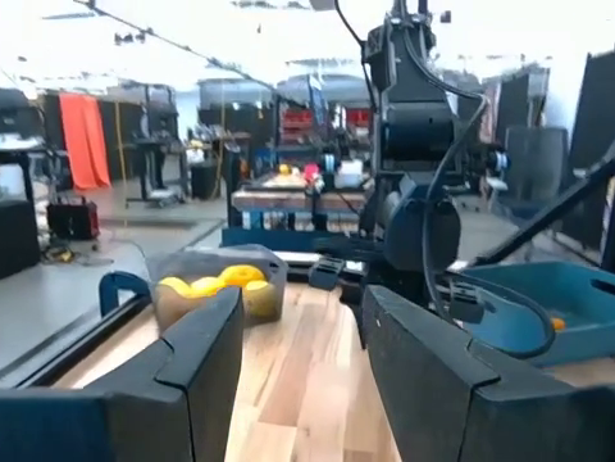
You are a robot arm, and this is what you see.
Input: Does the surface at x=8, y=209 or the surface at x=445, y=134 sit farther from the camera? Tell me briefly.
Output: The surface at x=8, y=209, by depth.
